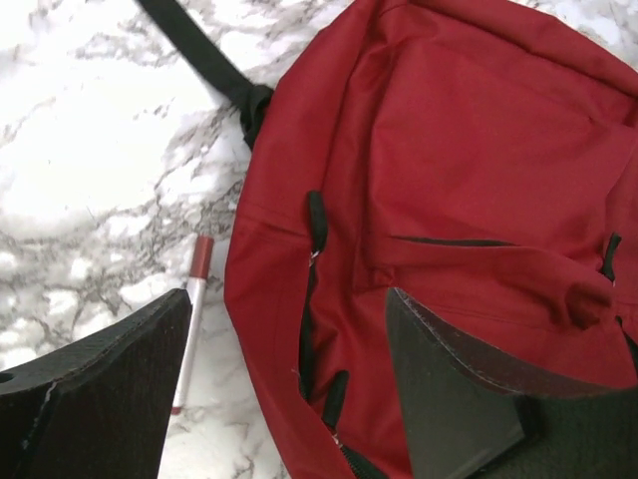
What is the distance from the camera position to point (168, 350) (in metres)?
0.120

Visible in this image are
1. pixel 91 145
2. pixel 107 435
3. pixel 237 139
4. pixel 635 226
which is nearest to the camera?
pixel 107 435

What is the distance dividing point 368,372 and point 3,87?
305 mm

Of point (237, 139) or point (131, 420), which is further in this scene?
point (237, 139)

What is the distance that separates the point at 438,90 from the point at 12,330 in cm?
32.9

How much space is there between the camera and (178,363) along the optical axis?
12.9cm

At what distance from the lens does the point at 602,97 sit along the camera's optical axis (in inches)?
14.59

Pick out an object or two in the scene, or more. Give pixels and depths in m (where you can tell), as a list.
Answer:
- bag [498,150]: 0.331 m
- red-capped pen [194,299]

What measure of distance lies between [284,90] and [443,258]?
0.160 metres

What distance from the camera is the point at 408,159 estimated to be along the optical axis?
32.4 centimetres

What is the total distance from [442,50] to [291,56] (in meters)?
0.118

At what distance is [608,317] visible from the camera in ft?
1.163

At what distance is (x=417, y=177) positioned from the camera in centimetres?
32.6

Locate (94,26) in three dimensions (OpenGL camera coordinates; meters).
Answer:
(-0.159, 0.150, -0.299)

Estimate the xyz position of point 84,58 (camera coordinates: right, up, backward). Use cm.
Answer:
(-16.3, 12.6, -29.4)

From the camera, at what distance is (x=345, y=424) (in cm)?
27.0

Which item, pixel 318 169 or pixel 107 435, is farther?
pixel 318 169

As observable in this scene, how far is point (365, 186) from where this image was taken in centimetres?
30.3
